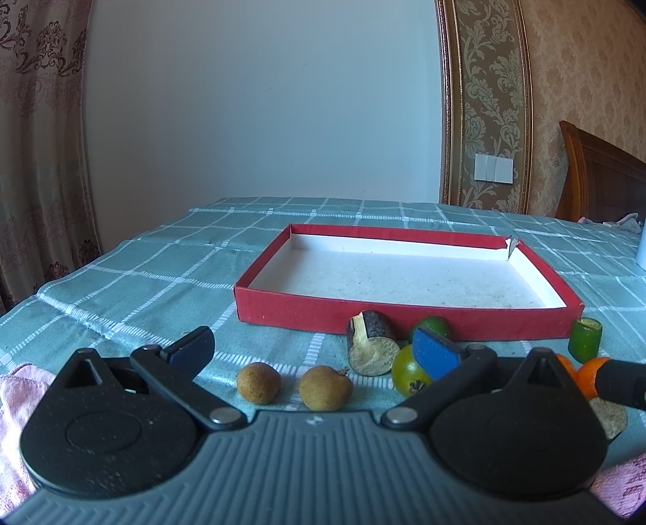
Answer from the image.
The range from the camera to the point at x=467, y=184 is 0.89 metres.
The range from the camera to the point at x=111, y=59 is 0.72 metres.
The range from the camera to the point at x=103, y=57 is 0.71 metres.
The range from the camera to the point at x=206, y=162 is 0.90 metres.
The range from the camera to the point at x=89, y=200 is 0.86 metres.
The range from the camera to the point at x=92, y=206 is 0.88 metres.
